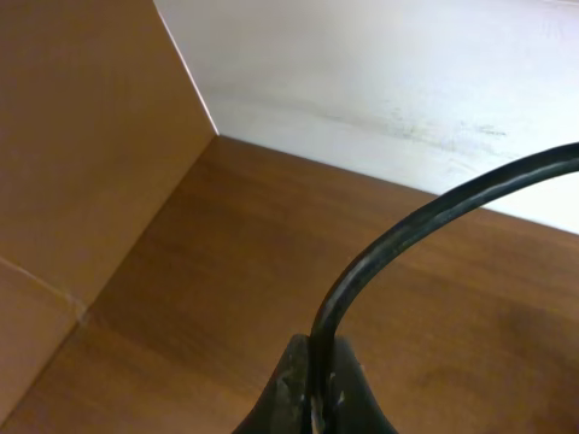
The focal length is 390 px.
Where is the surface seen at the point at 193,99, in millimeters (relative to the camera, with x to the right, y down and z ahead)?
(-182, -226, 774)

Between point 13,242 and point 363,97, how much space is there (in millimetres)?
525

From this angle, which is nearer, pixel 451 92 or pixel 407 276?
pixel 451 92

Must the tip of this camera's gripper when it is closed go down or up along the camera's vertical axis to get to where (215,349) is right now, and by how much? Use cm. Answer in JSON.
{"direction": "down", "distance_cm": 16.6}

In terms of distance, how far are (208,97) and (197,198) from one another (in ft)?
0.650

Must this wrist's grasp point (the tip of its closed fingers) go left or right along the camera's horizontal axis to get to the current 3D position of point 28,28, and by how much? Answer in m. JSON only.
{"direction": "left", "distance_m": 0.319}

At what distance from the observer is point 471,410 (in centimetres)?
49.6

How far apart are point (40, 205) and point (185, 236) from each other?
22.8cm

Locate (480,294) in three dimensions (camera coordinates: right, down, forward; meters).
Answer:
(0.294, 0.120, 0.575)

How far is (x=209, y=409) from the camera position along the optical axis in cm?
56.0

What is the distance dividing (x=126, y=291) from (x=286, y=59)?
1.519 ft

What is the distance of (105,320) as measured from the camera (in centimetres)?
66.5

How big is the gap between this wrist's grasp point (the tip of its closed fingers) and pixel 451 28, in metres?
0.462

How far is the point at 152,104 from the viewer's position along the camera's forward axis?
0.693 metres

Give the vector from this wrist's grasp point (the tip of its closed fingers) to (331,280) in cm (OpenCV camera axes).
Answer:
(6.0, 6.9, 53.8)

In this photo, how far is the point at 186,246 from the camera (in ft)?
2.354

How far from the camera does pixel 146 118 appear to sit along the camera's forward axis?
2.257 feet

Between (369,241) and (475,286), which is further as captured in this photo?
(369,241)

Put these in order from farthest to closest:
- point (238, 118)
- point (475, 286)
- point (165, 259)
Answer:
1. point (238, 118)
2. point (165, 259)
3. point (475, 286)

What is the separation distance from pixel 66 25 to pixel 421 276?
60.9cm

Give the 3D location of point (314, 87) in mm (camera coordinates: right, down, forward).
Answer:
(40, -206, 621)

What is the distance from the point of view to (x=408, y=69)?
510 millimetres

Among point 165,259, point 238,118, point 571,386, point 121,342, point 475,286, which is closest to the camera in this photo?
point 571,386

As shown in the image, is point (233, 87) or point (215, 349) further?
point (233, 87)

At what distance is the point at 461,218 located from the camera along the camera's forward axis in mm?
651

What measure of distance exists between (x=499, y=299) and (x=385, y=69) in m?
0.381

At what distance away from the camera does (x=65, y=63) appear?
546 mm
